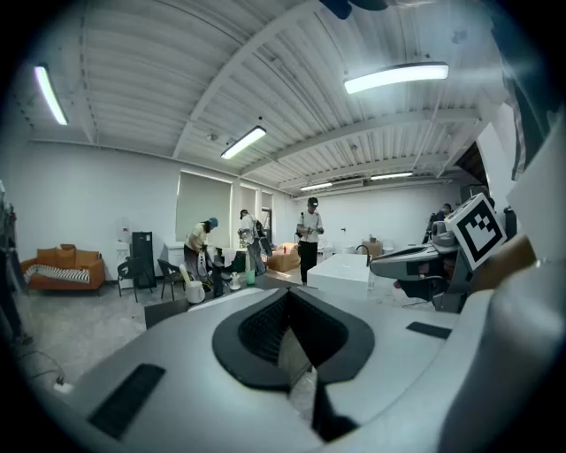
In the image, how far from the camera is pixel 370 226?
4.26 meters

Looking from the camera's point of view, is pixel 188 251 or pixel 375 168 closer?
pixel 188 251

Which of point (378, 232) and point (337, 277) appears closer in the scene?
point (337, 277)

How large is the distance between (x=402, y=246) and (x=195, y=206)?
6.37 meters

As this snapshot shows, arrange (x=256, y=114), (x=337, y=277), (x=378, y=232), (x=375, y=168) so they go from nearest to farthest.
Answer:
(x=337, y=277)
(x=256, y=114)
(x=375, y=168)
(x=378, y=232)

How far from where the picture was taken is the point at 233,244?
3728 mm

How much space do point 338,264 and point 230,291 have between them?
5.612 feet

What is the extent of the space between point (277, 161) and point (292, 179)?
1.77 metres

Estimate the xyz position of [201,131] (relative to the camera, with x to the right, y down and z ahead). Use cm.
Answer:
(-152.8, -168.9, 189.1)

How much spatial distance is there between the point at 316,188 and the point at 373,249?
2781 mm

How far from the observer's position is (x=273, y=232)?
511.7 centimetres

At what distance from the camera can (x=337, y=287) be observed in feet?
4.68

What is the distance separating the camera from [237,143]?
77.80 inches

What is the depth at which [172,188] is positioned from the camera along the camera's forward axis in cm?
246.1

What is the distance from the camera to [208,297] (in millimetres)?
622

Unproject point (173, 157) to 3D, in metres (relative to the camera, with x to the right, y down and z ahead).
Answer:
(-2.411, -1.457, 2.200)

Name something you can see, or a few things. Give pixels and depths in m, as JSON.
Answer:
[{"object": "cup", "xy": [195, 293], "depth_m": 0.531}]

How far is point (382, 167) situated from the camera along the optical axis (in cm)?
293.0
